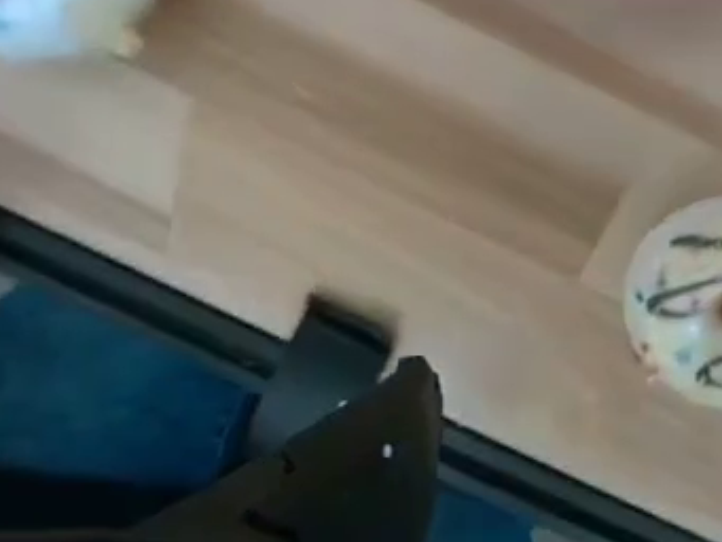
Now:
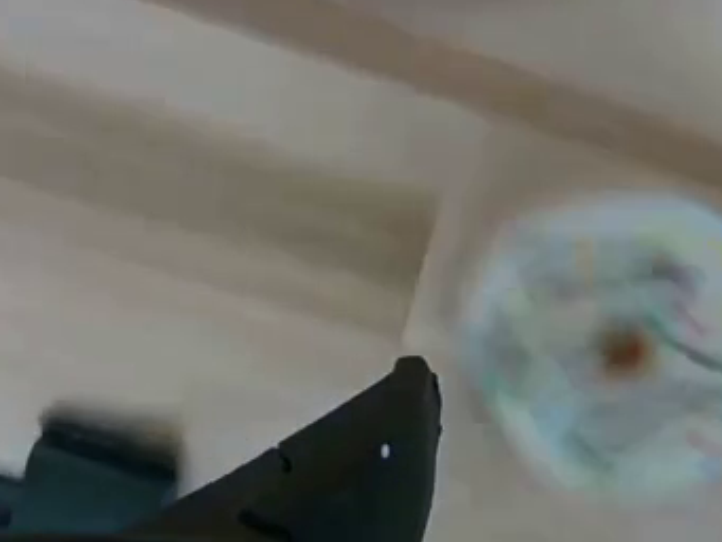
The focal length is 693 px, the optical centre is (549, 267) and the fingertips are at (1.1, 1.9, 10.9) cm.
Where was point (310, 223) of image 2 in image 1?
[530, 185]
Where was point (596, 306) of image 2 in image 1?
out of view
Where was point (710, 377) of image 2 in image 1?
out of view
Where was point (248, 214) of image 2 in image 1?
[486, 172]
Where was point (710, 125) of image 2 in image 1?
out of view
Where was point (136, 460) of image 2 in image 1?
[368, 334]
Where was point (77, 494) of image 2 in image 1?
[322, 356]
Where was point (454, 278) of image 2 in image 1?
[627, 242]
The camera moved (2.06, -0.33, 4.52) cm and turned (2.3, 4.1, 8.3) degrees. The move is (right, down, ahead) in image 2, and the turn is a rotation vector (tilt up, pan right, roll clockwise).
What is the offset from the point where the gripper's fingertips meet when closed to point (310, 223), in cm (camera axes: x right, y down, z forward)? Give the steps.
In image 1: (530, 185)
Lens distortion: small
With the camera's turn undone = (530, 185) rotated by (-2.3, -4.1, -8.3) degrees = (471, 220)
Parallax in x = 471 - 310 = 161 px
Pixels from centre = 471 - 549 = -78 px
Depth = (focal length × move right - pixels from centre × move ahead) / parallax = (693 × 2.06 - (-78) × 4.52) / 161 = (1427.58 - (-352.56)) / 161 = 1780.14 / 161 = 11.1 cm
Right of the camera = (x - centre x) × depth / focal length = (310 - 549) × 11.1 / 693 = -3.8 cm
Down from the camera = (y - centre y) × depth / focal length = (223 - 267) × 11.1 / 693 = -0.7 cm
Offset = (right, down, depth) - fingertips = (-3.8, -0.7, 11.1) - (1.1, 1.9, 10.9) = (-4.9, -2.6, 0.2) cm
Between the fingers? no
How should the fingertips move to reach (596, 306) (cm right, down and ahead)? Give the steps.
In image 1: out of view, so can't triangulate
Estimated depth ≈ 11.2 cm
Right of the camera = (x - centre x) × depth / focal length = (596 - 549) × 11.2 / 693 = 0.8 cm
Down from the camera = (y - centre y) × depth / focal length = (306 - 267) × 11.2 / 693 = 0.6 cm
Offset = (right, down, depth) - fingertips = (0.8, 0.6, 11.2) - (1.1, 1.9, 10.9) = (-0.3, -1.3, 0.3) cm
Between the fingers? maybe
